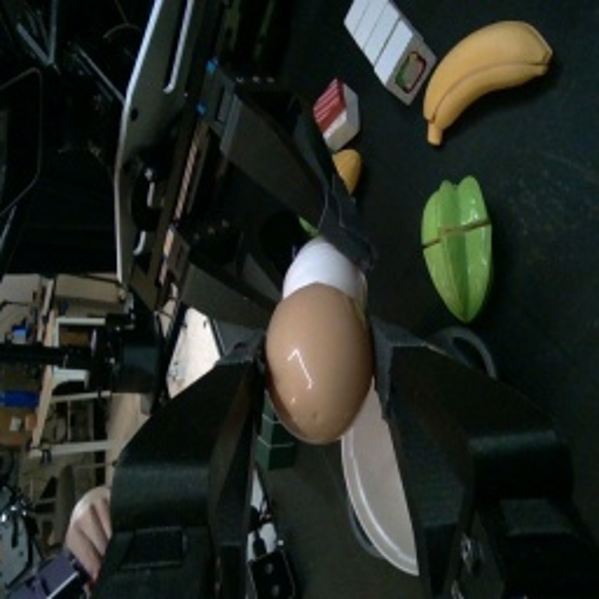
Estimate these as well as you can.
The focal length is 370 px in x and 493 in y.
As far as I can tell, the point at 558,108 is 9.0 inches from the camera.
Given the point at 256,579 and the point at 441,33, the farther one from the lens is the point at 256,579.
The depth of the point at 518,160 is 9.6 inches.
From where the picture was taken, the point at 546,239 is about 8.9 inches away.
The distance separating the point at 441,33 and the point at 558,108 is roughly 4.5 inches.
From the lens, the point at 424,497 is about 4.1 inches away.
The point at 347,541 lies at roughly 12.9 inches from the camera.
